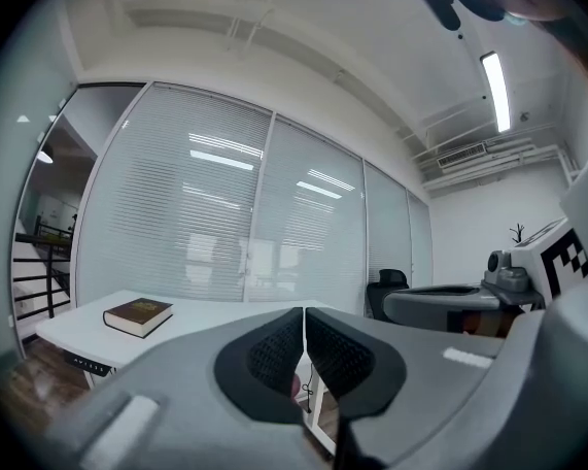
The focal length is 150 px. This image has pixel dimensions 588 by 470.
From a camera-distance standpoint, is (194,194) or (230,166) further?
(230,166)

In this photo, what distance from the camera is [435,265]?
7.661 ft

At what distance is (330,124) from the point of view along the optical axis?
141.0 centimetres

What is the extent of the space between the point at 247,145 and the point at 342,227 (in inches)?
39.96

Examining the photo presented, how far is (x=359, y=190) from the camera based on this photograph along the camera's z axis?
151.7cm

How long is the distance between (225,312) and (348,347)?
79.3 centimetres

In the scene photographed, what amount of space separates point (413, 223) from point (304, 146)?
2.051 meters

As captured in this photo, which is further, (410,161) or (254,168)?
(410,161)

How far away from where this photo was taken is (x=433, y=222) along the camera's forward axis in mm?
2533

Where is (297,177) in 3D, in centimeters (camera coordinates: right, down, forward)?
(2.1, -45.3, 118.9)

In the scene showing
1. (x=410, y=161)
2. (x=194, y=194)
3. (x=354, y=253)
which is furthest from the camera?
(x=410, y=161)

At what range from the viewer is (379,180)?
5.658 ft

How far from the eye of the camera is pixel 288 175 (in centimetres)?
115.8

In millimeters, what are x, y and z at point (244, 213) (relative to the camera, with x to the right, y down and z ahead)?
(-318, -135, 979)

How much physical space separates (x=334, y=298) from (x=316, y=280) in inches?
9.50

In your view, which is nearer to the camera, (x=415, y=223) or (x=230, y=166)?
(x=230, y=166)

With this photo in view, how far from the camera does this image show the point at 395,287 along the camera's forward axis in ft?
4.215

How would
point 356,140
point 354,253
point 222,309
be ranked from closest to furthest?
point 222,309 → point 354,253 → point 356,140

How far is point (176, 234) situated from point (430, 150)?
13.244 feet

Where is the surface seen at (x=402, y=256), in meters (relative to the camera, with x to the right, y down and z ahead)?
(1.421, 0.285, 1.772)

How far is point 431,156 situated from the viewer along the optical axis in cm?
235.9

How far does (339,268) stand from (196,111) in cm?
168.1

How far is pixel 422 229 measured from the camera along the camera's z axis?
225.0 cm
